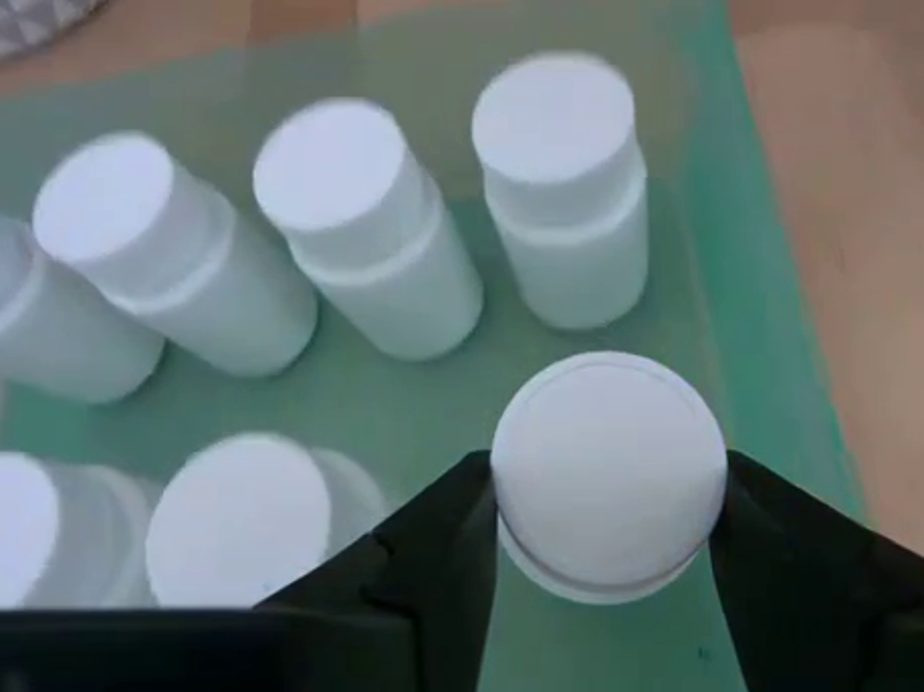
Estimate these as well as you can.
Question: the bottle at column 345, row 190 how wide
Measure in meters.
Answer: 0.037 meters

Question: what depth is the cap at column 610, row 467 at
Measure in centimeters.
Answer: 9.8 centimeters

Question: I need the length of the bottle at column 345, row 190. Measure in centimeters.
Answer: 7.5 centimeters

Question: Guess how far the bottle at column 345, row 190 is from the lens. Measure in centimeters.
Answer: 14.2 centimeters

